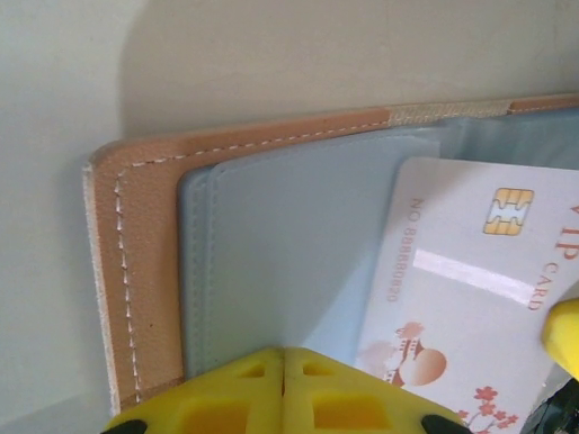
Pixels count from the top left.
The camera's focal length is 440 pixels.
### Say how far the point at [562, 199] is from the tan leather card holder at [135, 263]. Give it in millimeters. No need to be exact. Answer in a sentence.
The 3D distance between the point at [562, 199] and the tan leather card holder at [135, 263] comes to 89 mm.

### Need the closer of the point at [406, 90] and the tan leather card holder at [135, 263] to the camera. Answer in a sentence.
Looking at the point at [406, 90] and the tan leather card holder at [135, 263], the camera sits closer to the tan leather card holder at [135, 263].

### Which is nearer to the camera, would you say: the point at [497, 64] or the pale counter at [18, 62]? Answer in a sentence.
Between the point at [497, 64] and the pale counter at [18, 62], the one closer to the camera is the pale counter at [18, 62].

